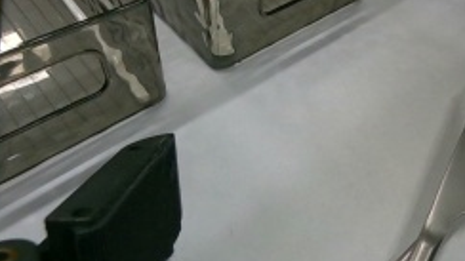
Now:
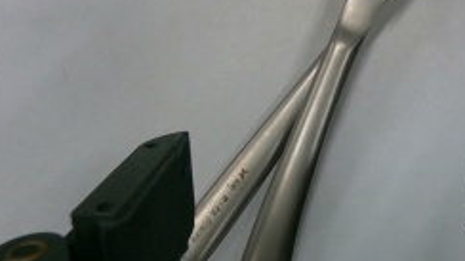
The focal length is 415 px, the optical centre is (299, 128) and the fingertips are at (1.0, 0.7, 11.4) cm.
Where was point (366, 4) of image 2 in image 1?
[443, 217]
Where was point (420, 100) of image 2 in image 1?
out of view
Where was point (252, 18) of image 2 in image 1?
[361, 214]
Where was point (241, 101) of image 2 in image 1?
out of view
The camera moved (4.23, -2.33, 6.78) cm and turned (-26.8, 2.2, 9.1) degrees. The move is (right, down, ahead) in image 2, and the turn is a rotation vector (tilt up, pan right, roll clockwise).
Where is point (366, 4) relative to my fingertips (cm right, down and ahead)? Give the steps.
Same point in image 1: (443, 217)
Lens distortion: small
Corrected for the turn = (443, 217) rotated by (26.8, -2.2, -9.1) degrees = (425, -3)
Parallax in x = 425 - 366 = 59 px
Pixels from centre = 425 - 299 = 126 px
Depth = (focal length * move right - pixels from centre * move ahead) / parallax = (415 * 4.23 - 126 * 6.78) / 59 = (1755.45 - 854.28) / 59 = 901.17 / 59 = 15.3 cm
Right of the camera = (x - centre x) * depth / focal length = (366 - 299) * 15.3 / 415 = 2.5 cm
Down from the camera = (y - centre y) * depth / focal length = (4 - 128) * 15.3 / 415 = -4.6 cm
Offset = (right, down, depth) - fingertips = (2.5, -4.6, 15.3) - (1.0, 0.7, 11.4) = (1.5, -5.3, 3.9) cm
Is that point where the fingertips would close? no
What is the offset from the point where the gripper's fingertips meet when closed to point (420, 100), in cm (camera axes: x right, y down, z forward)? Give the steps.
Same point in image 1: out of view, so can't triangulate
Depth by eye: about 16.0 cm
Right of the camera = (x - centre x) * depth / focal length = (420 - 299) * 16.0 / 415 = 4.7 cm
Down from the camera = (y - centre y) * depth / focal length = (100 - 128) * 16.0 / 415 = -1.1 cm
Offset = (right, down, depth) - fingertips = (4.7, -1.1, 16.0) - (1.0, 0.7, 11.4) = (3.7, -1.8, 4.6) cm
Is that point where the fingertips would close? no
